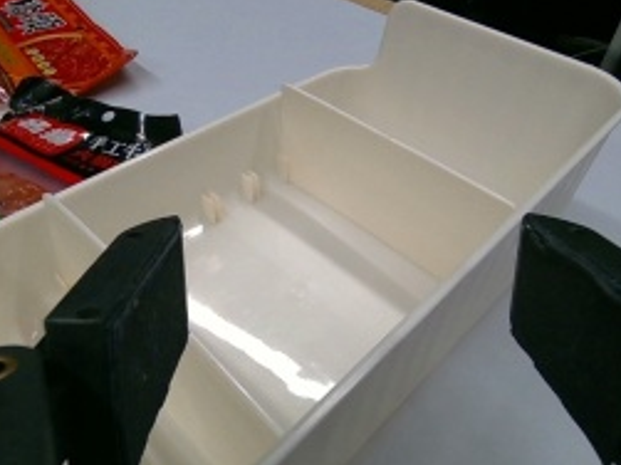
Query: What's farther from the viewpoint: the spot at 75,147 or the spot at 263,325?
Result: the spot at 75,147
Query: Does the spot at 223,176 appear deeper in the image than the spot at 359,28?
Result: nope
Query: Which sits closer to the camera, the spot at 110,218 or the spot at 617,211, in this frame?
Result: the spot at 110,218
Query: Report the point-to-point distance between the spot at 263,325 and the spot at 426,110.
Result: 14.1 centimetres
